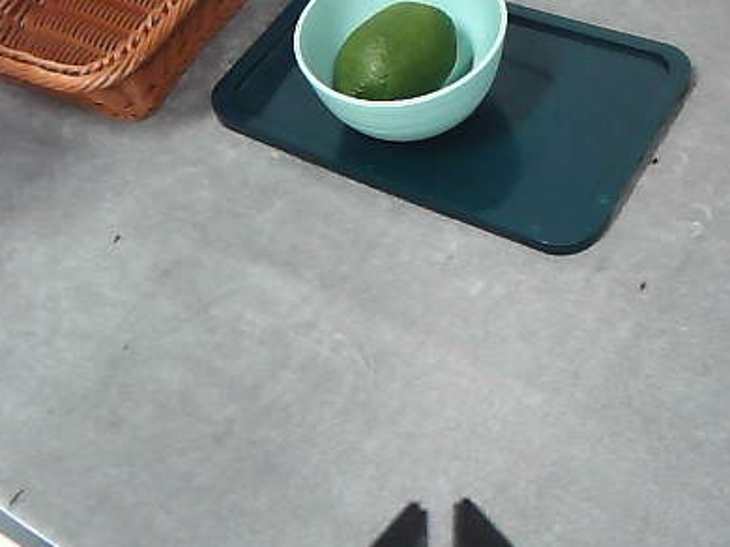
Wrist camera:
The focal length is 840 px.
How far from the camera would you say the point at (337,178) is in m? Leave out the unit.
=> 0.512
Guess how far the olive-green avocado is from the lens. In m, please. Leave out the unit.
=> 0.472
